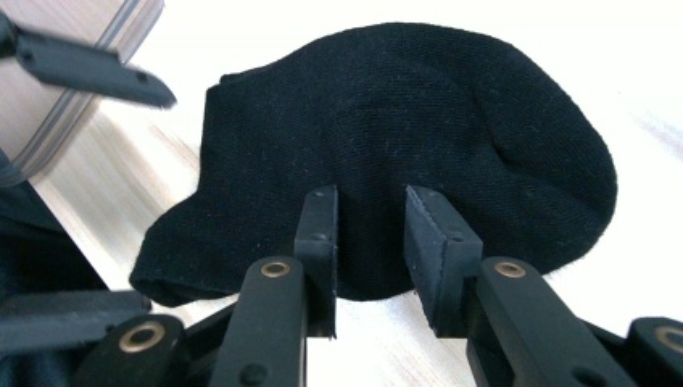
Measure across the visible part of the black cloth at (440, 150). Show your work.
Physical span ≈ 12.2 cm
Edges: (196, 190), (591, 127)
Apparent span = √((591 − 196)² + (190 − 127)²) = 400 px
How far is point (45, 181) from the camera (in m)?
0.184
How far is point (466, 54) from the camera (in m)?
0.089
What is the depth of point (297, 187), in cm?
10.7
